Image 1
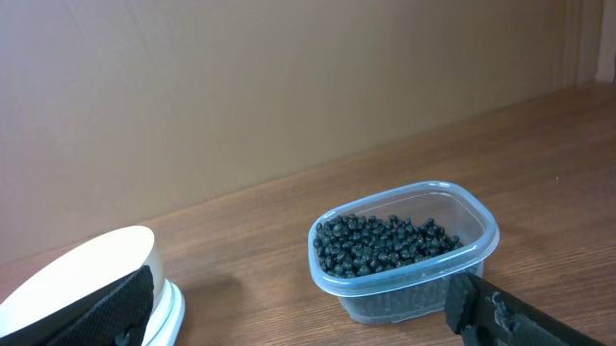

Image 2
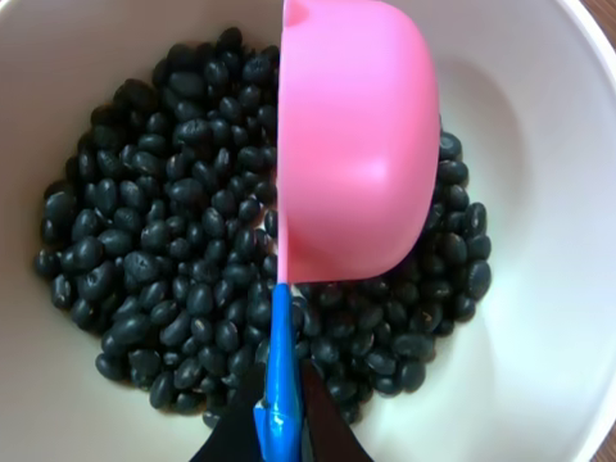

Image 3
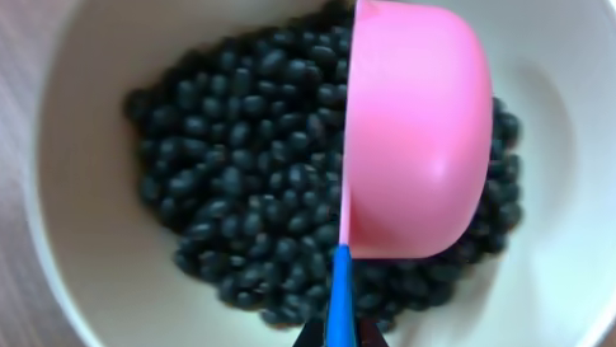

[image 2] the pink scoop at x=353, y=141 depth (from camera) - 9.3 centimetres.
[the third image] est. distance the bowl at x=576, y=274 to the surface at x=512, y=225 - 3.9 centimetres.
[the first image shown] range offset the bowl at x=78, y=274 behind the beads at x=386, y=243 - 9.9 centimetres.
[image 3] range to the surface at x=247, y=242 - 15.2 centimetres.
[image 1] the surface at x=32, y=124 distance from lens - 58.6 centimetres.
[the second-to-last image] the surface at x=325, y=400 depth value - 7.4 centimetres.
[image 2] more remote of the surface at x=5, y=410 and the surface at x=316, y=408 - The surface at x=5, y=410.
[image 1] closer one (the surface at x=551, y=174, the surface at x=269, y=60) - The surface at x=551, y=174.
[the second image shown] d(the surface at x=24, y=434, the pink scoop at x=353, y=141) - 12.3 centimetres.
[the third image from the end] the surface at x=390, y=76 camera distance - 56.5 centimetres.
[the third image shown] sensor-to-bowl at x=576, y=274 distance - 10.9 centimetres.
